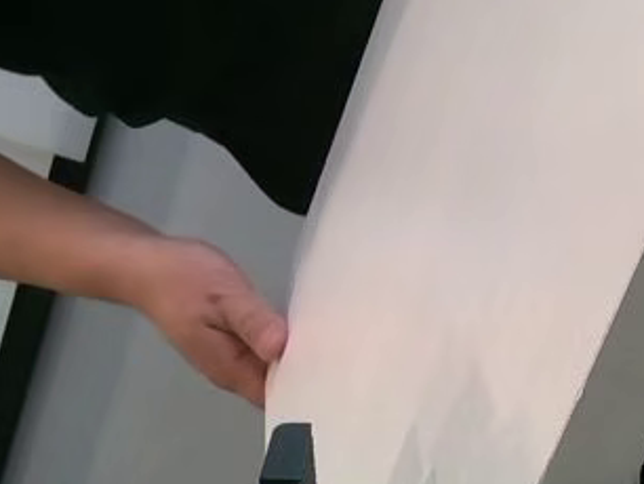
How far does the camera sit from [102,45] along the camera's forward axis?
1.774 ft

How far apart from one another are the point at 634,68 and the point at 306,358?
262mm

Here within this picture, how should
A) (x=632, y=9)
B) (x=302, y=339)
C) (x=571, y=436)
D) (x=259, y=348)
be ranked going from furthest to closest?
(x=259, y=348)
(x=302, y=339)
(x=632, y=9)
(x=571, y=436)

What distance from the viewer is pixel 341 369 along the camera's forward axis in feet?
1.029

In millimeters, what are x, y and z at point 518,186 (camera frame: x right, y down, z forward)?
(46, -13, 191)

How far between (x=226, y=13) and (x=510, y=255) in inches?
15.54

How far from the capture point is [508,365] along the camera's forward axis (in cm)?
16.5

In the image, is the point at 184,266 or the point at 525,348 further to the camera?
the point at 184,266

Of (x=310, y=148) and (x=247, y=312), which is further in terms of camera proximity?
(x=310, y=148)

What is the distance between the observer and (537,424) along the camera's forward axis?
144 millimetres

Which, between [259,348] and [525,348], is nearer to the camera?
[525,348]

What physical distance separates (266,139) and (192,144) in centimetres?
69.4

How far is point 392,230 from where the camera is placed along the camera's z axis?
298mm

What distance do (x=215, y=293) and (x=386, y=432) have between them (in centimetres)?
26.5

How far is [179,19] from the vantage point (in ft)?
1.745

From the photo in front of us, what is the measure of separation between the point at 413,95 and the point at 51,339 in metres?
1.102

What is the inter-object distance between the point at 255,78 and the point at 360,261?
27.0 cm

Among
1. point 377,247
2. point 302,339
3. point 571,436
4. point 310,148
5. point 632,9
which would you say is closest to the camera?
point 571,436

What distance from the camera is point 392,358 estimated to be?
25.1cm

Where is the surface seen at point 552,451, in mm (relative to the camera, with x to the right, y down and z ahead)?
(39, 35, 136)

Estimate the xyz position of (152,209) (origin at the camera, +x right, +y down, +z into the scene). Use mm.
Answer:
(-253, -50, 1294)

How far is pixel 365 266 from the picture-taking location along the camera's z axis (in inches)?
12.78

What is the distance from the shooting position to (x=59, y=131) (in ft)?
4.061
